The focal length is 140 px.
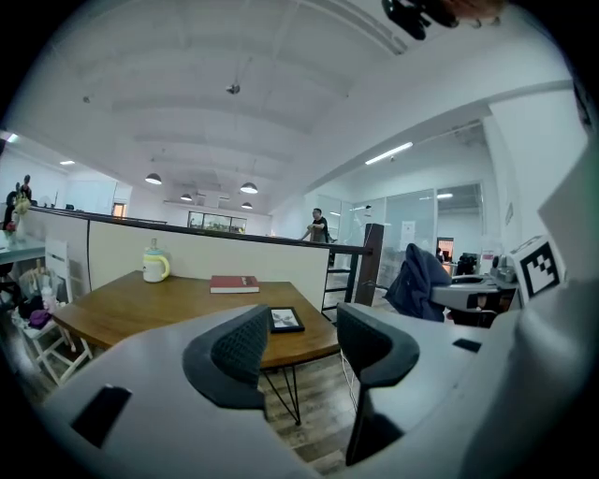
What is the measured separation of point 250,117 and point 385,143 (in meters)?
2.94

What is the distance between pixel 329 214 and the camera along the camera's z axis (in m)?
4.08

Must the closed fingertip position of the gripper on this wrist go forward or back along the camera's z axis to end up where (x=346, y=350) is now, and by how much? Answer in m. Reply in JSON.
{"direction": "back", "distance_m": 0.037}

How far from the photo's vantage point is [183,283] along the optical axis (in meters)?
0.59

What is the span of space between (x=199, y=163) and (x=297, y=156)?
11.207 ft

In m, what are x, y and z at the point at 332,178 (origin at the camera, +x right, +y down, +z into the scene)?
(0.551, -1.081, 2.423)

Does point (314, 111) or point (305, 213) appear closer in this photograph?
point (314, 111)

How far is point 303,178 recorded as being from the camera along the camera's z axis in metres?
3.16

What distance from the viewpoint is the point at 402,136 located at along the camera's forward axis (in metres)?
1.09

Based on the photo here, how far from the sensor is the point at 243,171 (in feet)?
15.40

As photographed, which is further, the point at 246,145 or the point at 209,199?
the point at 209,199

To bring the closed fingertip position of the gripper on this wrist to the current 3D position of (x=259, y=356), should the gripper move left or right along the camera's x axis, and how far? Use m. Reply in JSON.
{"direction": "left", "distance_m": 0.037}

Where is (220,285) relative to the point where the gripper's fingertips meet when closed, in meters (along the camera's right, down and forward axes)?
(-0.404, 0.181, 0.494)

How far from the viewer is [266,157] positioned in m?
3.98

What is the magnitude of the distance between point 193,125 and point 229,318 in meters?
4.51

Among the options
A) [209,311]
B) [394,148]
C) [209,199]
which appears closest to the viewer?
[209,311]

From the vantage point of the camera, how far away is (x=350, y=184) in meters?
4.28

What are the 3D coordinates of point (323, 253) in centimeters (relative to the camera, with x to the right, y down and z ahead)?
(15.5, 11.7, 102.9)

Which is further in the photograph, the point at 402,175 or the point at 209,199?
the point at 209,199

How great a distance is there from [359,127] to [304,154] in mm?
1944

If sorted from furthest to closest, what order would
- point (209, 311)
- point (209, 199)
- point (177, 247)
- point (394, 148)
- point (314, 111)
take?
point (209, 199), point (314, 111), point (394, 148), point (177, 247), point (209, 311)

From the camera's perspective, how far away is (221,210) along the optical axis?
5265mm

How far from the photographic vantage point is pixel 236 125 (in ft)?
8.80

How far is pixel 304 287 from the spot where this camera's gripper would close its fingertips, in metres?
0.92

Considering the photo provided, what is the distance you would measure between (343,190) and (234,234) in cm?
412.1

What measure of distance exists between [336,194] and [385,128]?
295.8 cm

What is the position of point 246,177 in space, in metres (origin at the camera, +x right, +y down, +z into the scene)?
(-2.163, -2.334, 5.002)
